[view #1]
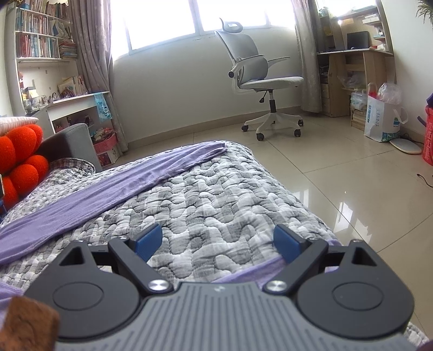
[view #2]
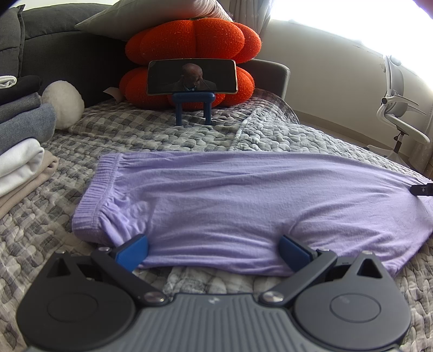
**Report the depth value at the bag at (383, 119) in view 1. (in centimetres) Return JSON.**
{"estimate_cm": 99.3}

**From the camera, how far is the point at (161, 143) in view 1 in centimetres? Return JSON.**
{"estimate_cm": 203.4}

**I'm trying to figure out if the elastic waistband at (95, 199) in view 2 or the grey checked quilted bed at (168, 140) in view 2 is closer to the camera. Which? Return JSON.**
{"estimate": "elastic waistband"}

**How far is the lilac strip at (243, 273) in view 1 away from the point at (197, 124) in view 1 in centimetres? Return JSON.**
{"estimate_cm": 209.4}

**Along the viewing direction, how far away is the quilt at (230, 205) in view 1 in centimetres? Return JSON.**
{"estimate_cm": 20.1}

